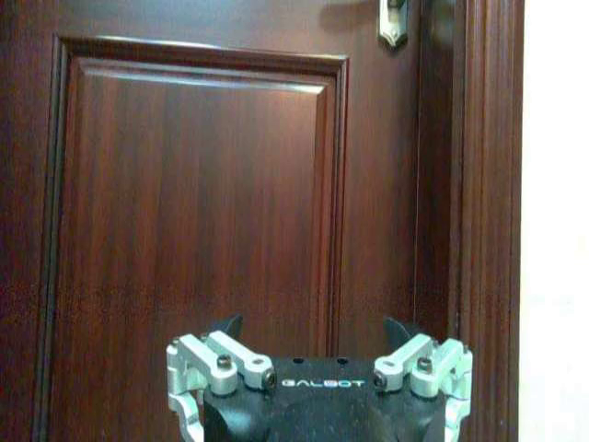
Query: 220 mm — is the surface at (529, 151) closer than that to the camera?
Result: No
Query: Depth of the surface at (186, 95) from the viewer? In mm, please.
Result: 452
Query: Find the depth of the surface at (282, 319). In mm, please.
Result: 451
